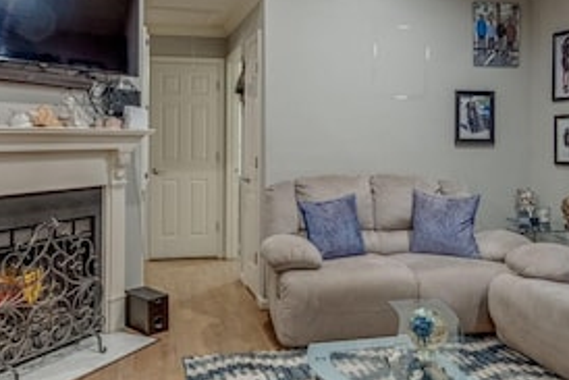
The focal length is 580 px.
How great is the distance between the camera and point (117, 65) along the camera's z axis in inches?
139

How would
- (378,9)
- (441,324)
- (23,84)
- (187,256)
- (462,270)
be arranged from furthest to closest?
(187,256) > (378,9) > (462,270) > (23,84) > (441,324)

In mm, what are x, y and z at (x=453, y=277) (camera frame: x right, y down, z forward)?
(1007, 504, 3592)

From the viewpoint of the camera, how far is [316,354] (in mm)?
2627

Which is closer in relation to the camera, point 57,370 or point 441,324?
point 441,324

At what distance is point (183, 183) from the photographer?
5.70m

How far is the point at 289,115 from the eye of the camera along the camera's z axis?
13.8ft

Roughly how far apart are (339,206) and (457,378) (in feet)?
5.74

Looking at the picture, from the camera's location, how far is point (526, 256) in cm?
353

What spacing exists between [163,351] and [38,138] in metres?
1.41

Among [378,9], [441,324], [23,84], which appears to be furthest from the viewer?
[378,9]

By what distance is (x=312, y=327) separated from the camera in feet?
11.4

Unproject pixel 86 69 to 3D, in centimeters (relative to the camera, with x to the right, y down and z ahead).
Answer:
(-119, -73, 332)

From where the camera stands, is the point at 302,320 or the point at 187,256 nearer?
the point at 302,320

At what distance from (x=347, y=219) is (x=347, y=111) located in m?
0.91

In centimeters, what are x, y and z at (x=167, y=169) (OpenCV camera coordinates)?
(-117, -22, 565)

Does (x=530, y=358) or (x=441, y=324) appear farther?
(x=530, y=358)

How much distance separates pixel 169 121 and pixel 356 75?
2124 millimetres

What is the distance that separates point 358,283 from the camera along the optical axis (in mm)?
3453

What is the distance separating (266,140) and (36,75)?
1682 millimetres

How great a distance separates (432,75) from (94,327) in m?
3.02

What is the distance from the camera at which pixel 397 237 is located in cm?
412

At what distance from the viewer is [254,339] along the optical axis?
12.0 ft
